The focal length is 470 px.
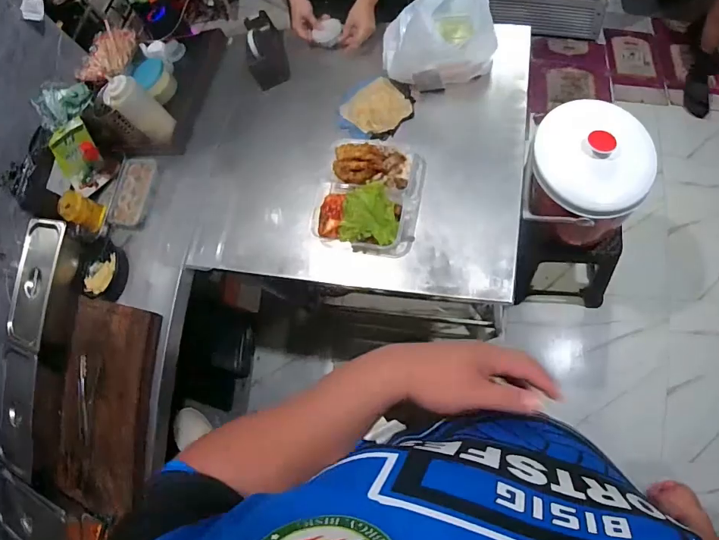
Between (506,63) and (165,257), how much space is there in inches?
34.28

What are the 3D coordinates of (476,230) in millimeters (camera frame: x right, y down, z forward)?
(216, -73, 840)

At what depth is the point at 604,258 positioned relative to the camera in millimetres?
1075

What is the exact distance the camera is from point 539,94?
5.722ft

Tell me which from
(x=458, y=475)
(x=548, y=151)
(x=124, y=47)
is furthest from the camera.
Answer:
(x=124, y=47)

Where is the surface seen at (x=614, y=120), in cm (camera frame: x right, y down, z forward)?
(51.2, -31.0, 81.2)

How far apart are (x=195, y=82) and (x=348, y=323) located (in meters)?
0.968

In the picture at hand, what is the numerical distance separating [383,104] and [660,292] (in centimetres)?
121.4

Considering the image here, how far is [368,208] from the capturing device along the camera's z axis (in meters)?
0.824

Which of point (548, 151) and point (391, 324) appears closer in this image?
point (548, 151)

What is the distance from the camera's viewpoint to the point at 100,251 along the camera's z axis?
3.391 ft

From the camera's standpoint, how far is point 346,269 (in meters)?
0.888

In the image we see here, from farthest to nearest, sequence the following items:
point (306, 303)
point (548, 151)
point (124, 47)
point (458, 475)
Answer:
1. point (306, 303)
2. point (124, 47)
3. point (548, 151)
4. point (458, 475)

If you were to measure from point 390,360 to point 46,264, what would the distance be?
0.927 meters

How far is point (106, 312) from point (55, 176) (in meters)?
0.374

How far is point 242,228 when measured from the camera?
0.965 metres

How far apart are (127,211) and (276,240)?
45.4 cm

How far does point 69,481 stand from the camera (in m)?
0.853

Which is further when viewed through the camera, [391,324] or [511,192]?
[391,324]

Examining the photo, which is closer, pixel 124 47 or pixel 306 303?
pixel 124 47

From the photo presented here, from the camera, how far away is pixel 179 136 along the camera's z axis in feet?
3.505

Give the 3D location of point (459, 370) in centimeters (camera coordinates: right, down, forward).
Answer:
(9.4, 9.6, 42.9)

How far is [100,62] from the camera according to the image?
104.7cm
